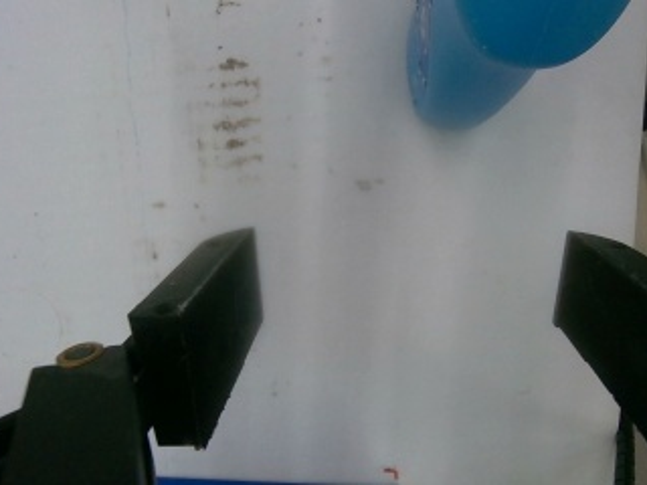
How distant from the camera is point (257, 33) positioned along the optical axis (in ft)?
0.843

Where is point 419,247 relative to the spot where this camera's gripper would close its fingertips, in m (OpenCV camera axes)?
(0.038, -0.005, 0.149)

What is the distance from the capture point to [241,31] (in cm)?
25.8

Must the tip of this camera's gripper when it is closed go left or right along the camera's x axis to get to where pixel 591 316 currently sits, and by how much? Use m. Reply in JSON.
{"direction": "right", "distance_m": 0.036}

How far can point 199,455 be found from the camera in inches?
11.76

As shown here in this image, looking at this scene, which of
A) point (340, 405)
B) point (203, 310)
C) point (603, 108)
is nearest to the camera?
point (203, 310)

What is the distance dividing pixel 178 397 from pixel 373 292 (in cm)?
20.1

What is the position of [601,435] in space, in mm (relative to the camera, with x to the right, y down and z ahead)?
(177, 123, 262)

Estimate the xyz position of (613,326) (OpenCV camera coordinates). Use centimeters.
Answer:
(5.7, 1.6, 8.0)

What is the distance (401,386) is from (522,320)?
0.283ft

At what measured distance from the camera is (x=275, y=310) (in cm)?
27.8

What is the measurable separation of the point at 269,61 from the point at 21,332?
23.6cm

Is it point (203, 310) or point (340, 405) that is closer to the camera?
point (203, 310)

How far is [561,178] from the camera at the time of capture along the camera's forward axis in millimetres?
245

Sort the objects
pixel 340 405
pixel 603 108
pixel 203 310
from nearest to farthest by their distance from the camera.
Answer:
pixel 203 310
pixel 603 108
pixel 340 405

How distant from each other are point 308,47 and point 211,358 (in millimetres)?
219

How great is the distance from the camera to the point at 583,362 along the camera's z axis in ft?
0.845

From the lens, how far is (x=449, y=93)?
6.87 inches

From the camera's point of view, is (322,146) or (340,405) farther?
(340,405)

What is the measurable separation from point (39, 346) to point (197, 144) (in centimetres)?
17.0

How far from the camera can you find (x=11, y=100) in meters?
0.282

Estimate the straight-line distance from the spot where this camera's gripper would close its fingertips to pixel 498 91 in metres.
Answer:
0.086

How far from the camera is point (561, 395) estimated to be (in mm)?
262

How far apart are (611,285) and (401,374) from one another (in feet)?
0.680

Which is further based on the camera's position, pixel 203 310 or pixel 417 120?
pixel 417 120

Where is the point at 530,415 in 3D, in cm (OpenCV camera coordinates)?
(13.2, 11.0, 26.6)

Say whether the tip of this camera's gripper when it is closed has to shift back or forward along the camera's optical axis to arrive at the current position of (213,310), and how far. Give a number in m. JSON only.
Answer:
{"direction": "back", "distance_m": 0.029}
